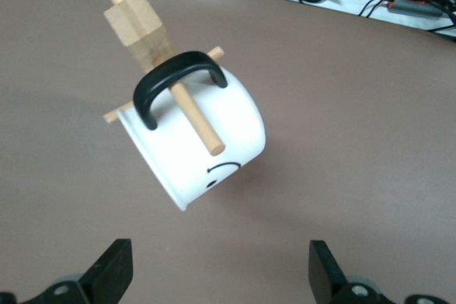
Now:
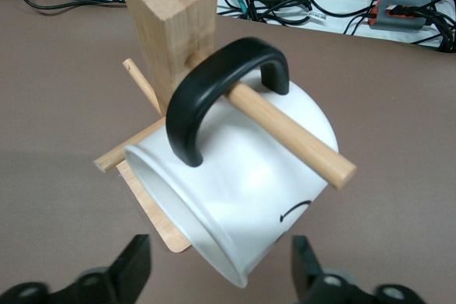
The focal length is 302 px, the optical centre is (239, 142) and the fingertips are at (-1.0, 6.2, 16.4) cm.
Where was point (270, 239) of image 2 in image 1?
[200, 183]
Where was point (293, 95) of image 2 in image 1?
[230, 88]
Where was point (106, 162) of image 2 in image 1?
[108, 118]
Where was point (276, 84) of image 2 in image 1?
[217, 80]
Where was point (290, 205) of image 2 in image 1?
[216, 163]
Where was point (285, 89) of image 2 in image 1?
[224, 84]
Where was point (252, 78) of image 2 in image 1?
[202, 74]
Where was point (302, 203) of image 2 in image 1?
[228, 163]
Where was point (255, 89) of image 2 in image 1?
[197, 84]
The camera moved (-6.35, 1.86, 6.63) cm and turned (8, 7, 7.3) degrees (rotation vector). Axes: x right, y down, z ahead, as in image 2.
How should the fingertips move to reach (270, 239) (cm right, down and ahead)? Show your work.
Same point in image 1: (200, 183)
Lens distortion: small
Corrected for the turn = (200, 183) rotated by (-8, -7, -7.3) degrees = (169, 236)
Shift in x = 169 - 270 = -101 px
Pixels from centre = 169 - 239 = -70 px
Depth = (focal length * move right - pixels from centre * move ahead) / shift = (302 * (-6.35) - (-70) * 6.63) / (-101) = (-1917.7 - (-464.1)) / (-101) = -1453.6 / (-101) = 14.4 cm
Right of the camera = (x - centre x) * depth / focal length = (270 - 239) * 14.4 / 302 = 1.5 cm
Down from the camera = (y - centre y) * depth / focal length = (239 - 142) * 14.4 / 302 = 4.6 cm
From the fingertips = (right, down, depth) - fingertips = (1.5, 4.6, 14.4) - (-1.0, 6.2, 16.4) = (2.5, -1.6, -2.0) cm
Would the fingertips close on that exact spot? maybe
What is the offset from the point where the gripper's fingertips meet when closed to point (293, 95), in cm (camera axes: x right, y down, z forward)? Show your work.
Same point in image 1: (230, 88)
Lens distortion: small
Corrected for the turn = (230, 88) rotated by (-8, -7, -7.3) degrees = (189, 134)
Shift in x = 189 - 293 = -104 px
Pixels from centre = 189 - 239 = -50 px
Depth = (focal length * move right - pixels from centre * move ahead) / shift = (302 * (-6.35) - (-50) * 6.63) / (-104) = (-1917.7 - (-331.5)) / (-104) = -1586.2 / (-104) = 15.3 cm
Right of the camera = (x - centre x) * depth / focal length = (293 - 239) * 15.3 / 302 = 2.7 cm
Down from the camera = (y - centre y) * depth / focal length = (95 - 142) * 15.3 / 302 = -2.4 cm
From the fingertips = (right, down, depth) - fingertips = (2.7, -2.4, 15.3) - (-1.0, 6.2, 16.4) = (3.7, -8.6, -1.1) cm
Would the fingertips close on that exact spot? no
